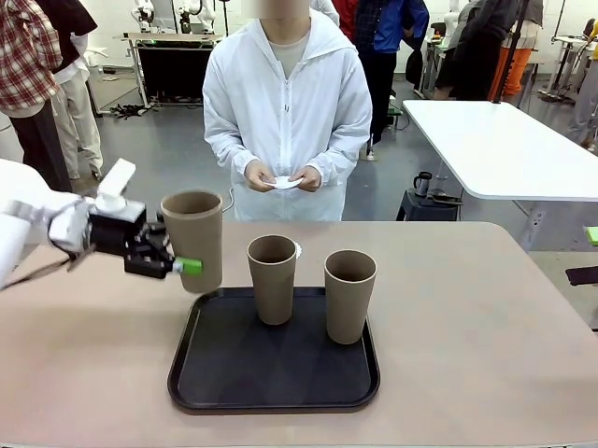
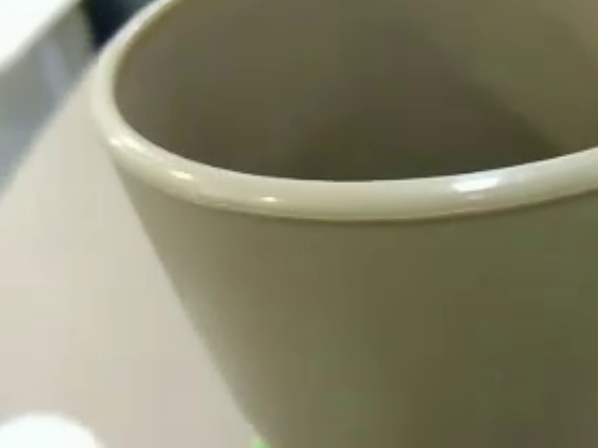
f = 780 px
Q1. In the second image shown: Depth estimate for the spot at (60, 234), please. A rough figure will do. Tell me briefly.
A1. The camera depth at the spot at (60, 234) is 573 millimetres.

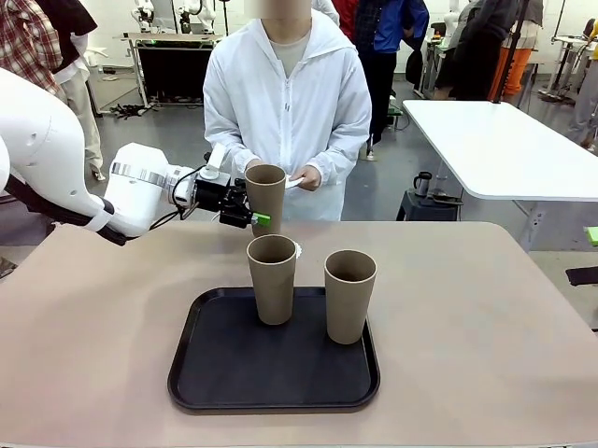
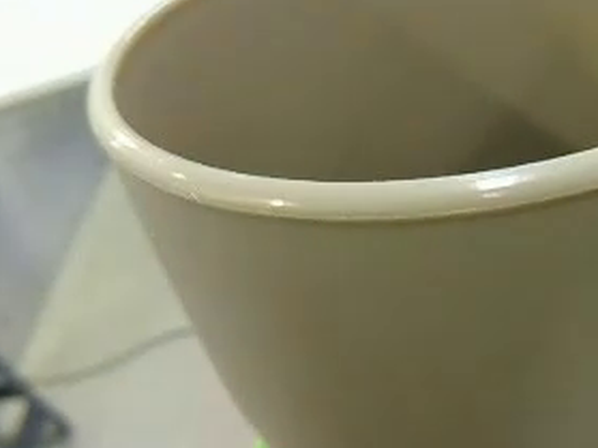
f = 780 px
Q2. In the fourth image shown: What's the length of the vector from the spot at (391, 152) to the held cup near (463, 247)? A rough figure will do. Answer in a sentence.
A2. The spot at (391, 152) and the held cup near (463, 247) are 70 millimetres apart.

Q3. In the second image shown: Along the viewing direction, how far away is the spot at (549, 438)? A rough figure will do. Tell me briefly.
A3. The spot at (549, 438) sits 70 millimetres from the camera.

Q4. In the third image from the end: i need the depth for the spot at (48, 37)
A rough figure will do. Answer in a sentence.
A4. From the lens, the spot at (48, 37) is about 1216 millimetres away.

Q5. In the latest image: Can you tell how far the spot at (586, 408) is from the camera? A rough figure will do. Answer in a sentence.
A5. By my estimate, the spot at (586, 408) is 65 millimetres from the camera.

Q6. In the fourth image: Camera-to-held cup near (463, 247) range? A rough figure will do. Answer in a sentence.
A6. The distance between the lens and the held cup near (463, 247) is 54 millimetres.

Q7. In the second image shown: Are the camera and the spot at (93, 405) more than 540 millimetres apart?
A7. Nope.

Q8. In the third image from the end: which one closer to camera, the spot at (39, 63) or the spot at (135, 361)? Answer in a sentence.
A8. Between the spot at (39, 63) and the spot at (135, 361), the one closer to the camera is the spot at (135, 361).

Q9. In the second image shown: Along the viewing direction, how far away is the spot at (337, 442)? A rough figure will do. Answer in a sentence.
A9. The photo places the spot at (337, 442) at a depth of 78 millimetres.

